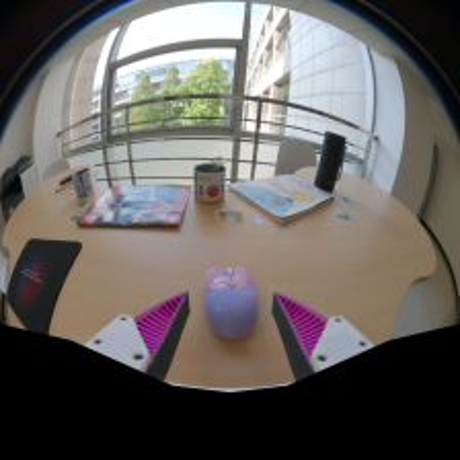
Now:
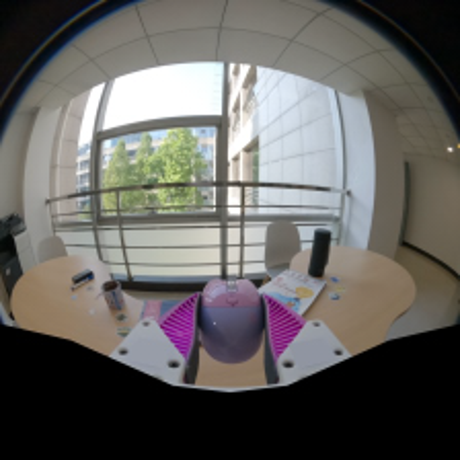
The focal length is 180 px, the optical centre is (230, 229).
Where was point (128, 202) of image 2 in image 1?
[138, 117]
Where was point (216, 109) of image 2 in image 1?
[237, 34]
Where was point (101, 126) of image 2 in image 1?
[115, 57]
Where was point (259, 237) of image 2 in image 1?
[272, 155]
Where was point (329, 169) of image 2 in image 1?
[358, 110]
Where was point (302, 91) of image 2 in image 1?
[336, 40]
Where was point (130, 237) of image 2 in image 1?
[138, 150]
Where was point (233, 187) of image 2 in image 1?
[248, 102]
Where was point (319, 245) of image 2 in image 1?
[329, 150]
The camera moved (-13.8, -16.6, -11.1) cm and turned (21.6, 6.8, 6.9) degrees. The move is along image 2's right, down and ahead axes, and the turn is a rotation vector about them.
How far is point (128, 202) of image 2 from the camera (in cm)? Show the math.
In image 1: (138, 117)
Lens distortion: too large to triangulate
Depth by eye ≈ 166.5 cm
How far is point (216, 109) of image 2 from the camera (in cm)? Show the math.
In image 1: (237, 34)
Lens distortion: too large to triangulate
Depth by eye ≈ 157.0 cm
